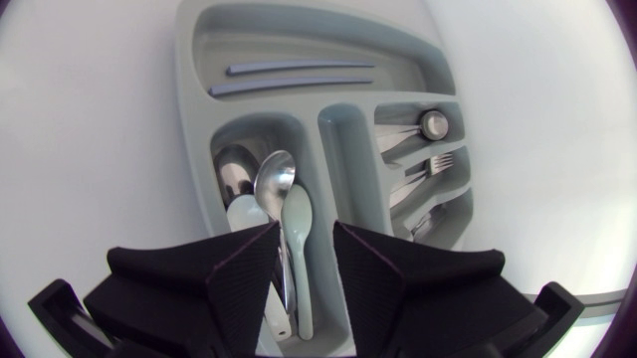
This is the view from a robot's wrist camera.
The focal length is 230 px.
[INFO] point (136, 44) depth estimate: 104 millimetres
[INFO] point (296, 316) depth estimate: 148 millimetres
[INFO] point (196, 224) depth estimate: 128 millimetres
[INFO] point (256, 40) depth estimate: 156 millimetres
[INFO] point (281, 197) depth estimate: 132 millimetres
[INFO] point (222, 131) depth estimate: 116 millimetres
